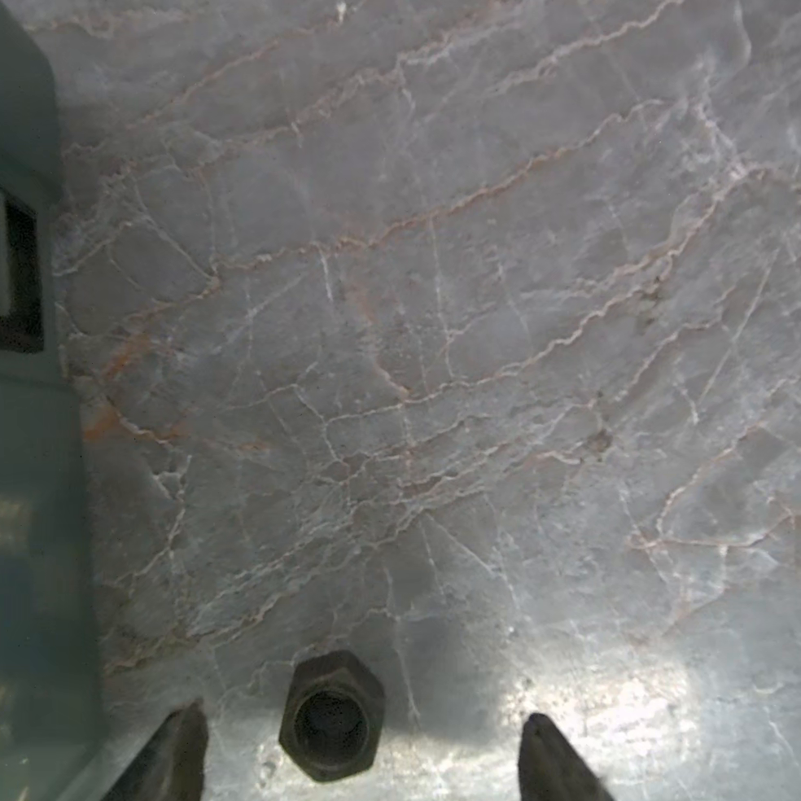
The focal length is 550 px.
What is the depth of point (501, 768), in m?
0.124
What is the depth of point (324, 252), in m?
0.123
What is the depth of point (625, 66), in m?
0.121
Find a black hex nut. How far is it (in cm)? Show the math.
Position in the image: (331, 729)
Endpoints: (284, 706), (382, 727)
Size in pixels = sqrt((382 - 284)**2 + (727 - 706)**2) = 100 px
Real size ~ 2.1 cm
Distance = focal length * real size / size in pixels = 550 * 2.1 / 100 = 11.6 cm
